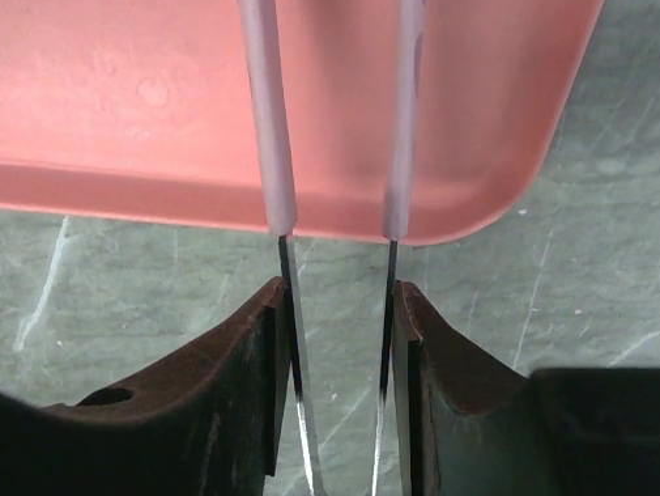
Pixel [497, 185] sits 173 mm from the camera.
In the comparison between pixel [425, 212] and pixel [280, 462], the closer to the camera is pixel [425, 212].
When pixel [620, 156] and pixel [319, 322] are compared by distance to the camera, the closer is pixel [620, 156].
From the lens, pixel [71, 232] is about 185 mm away.
In this image, the depth of pixel [293, 410] is roughly 243 mm.
